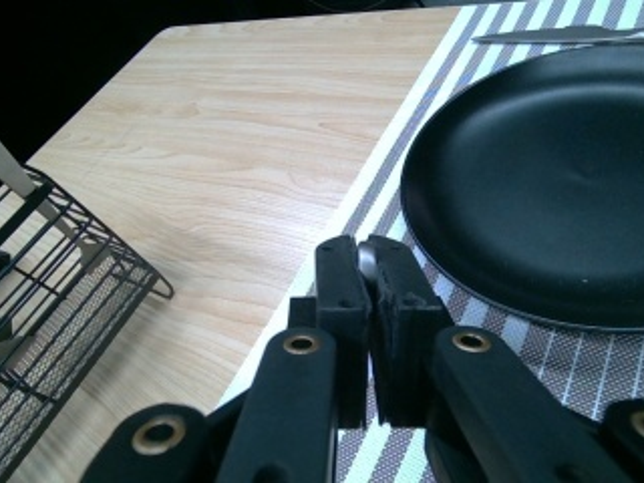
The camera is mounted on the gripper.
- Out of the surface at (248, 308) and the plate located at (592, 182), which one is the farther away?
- The surface at (248, 308), I'd say.
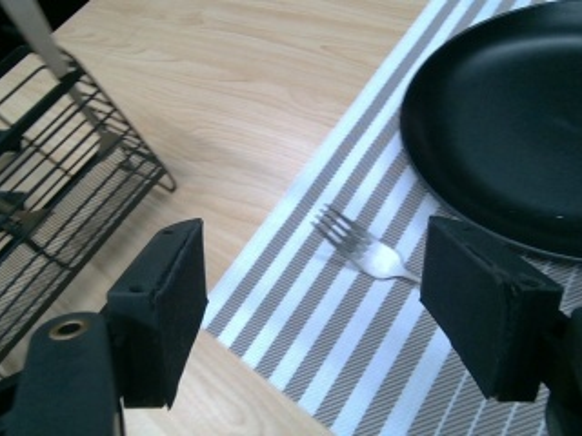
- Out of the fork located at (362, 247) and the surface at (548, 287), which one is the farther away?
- The fork located at (362, 247), I'd say.
